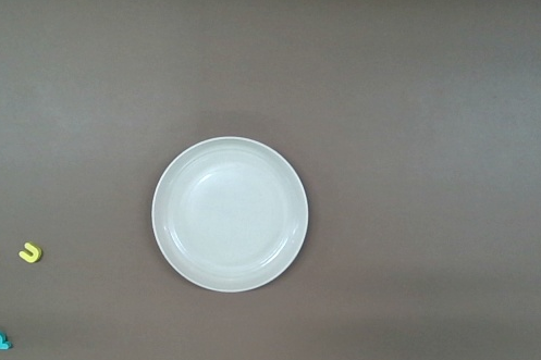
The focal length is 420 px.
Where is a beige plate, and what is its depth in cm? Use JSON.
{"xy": [230, 214], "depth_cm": 55.3}
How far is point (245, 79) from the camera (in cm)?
53.4
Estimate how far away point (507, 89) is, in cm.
52.4
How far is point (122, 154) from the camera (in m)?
0.55
